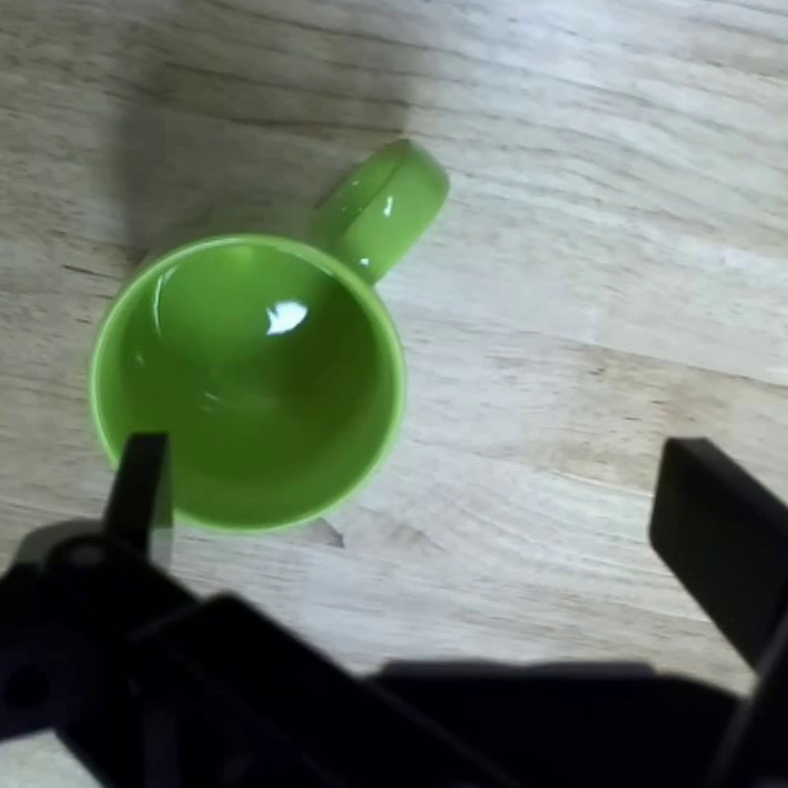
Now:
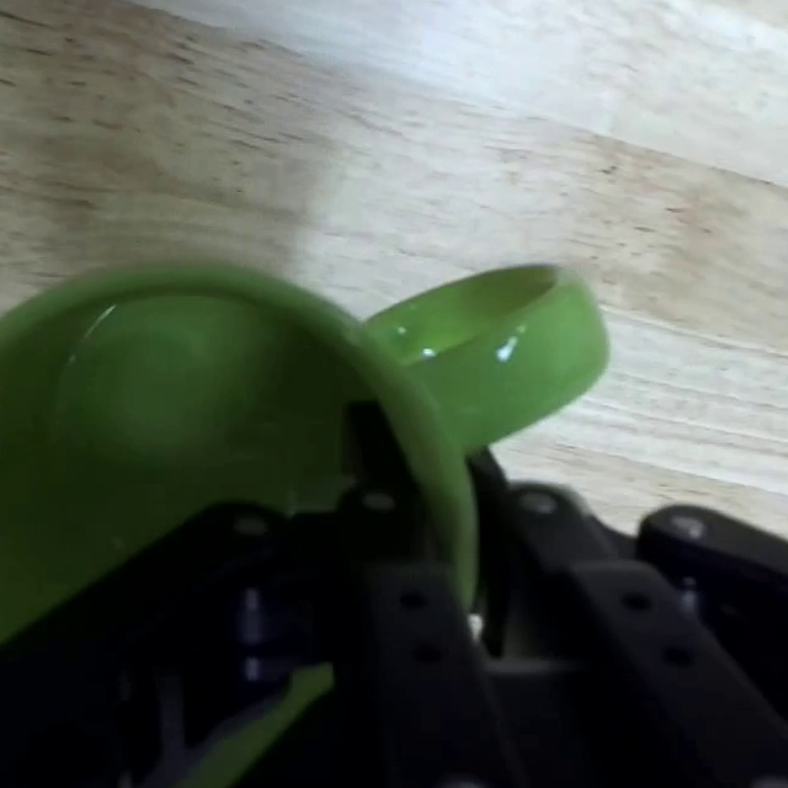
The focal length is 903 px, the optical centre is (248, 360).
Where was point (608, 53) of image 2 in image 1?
[591, 277]
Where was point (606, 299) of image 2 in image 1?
[599, 476]
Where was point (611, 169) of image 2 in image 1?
[599, 371]
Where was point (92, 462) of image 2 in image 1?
hidden
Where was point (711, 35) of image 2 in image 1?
[685, 258]
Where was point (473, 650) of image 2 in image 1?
on the gripper
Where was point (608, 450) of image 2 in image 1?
[607, 598]
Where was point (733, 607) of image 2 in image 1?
on the gripper
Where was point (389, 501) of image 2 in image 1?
on the gripper
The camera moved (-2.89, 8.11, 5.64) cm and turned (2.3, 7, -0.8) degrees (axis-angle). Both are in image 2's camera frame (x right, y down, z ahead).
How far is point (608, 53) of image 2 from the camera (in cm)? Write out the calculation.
Same point in image 1: (591, 277)
Lens distortion: small
Without the rotation = (591, 277) rotated by (-2.3, -7, 0.8) degrees = (470, 320)
Disparity in y = 320 − 53 = 267 px
Pixels from centre = 320 − 360 = -40 px
Depth = (focal length × move down − pixels from centre × move ahead) ÷ disparity = (903 × 8.11 − (-40) × 5.64) ÷ 267 = (7323.33 − (-225.6)) ÷ 267 = 7548.93 ÷ 267 = 28.3 cm
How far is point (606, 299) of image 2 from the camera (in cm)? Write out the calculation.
Same point in image 1: (599, 476)
Lens distortion: small
Without the rotation = (599, 476) rotated by (-2.3, -7, 0.8) degrees = (477, 512)
Disparity in y = 512 − 299 = 213 px
Pixels from centre = 512 − 360 = 152 px
Depth = (focal length × move down − pixels from centre × move ahead) ÷ disparity = (903 × 8.11 − 152 × 5.64) ÷ 213 = (7323.33 − 857.28) ÷ 213 = 6466.05 ÷ 213 = 30.4 cm
